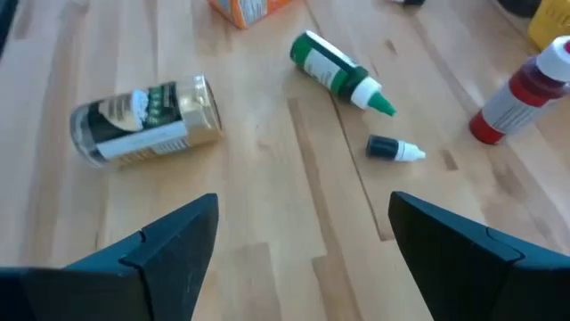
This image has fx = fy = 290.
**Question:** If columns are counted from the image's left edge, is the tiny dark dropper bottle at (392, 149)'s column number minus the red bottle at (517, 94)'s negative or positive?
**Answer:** negative

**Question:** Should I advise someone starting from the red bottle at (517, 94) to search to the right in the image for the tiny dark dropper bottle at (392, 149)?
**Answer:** no

